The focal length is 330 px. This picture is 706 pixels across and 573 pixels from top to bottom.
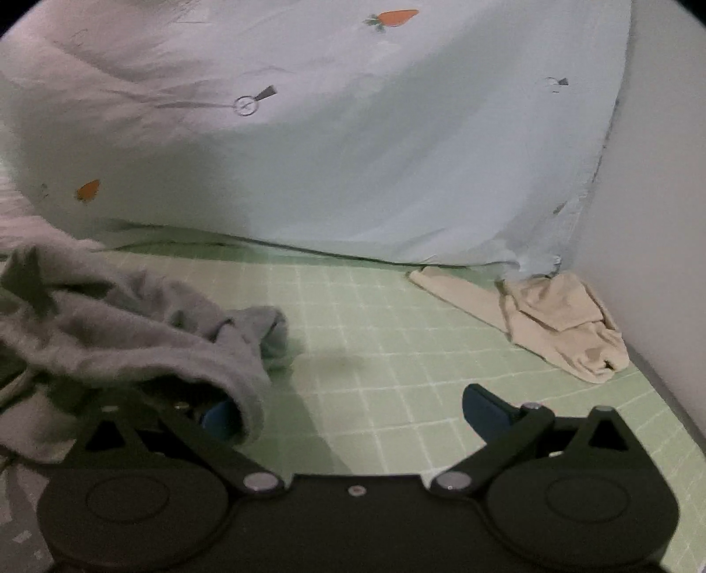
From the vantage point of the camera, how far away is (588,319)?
0.481 m

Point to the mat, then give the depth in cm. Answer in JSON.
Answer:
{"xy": [397, 352], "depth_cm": 40.8}

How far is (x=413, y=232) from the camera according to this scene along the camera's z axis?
49.9 cm

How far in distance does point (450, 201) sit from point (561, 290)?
28.4 cm

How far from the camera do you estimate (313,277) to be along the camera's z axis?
0.501 metres

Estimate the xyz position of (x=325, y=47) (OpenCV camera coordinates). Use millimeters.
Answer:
(-41, -306, 298)

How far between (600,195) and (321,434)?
0.744m

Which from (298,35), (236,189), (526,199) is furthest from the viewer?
(526,199)

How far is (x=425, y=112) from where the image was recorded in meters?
0.371

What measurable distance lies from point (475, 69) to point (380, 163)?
20.2 centimetres

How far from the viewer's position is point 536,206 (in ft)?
1.727

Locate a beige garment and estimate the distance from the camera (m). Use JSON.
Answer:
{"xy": [561, 321], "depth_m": 0.488}

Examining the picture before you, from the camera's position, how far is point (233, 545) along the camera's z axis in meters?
0.038

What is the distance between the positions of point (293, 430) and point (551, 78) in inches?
25.17

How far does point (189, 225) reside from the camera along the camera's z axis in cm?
40.7

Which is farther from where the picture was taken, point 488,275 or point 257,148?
point 488,275

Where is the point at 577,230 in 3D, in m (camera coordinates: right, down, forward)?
(0.505, -0.178, 0.629)

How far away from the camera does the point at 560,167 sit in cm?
50.0

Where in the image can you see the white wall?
(662, 220)
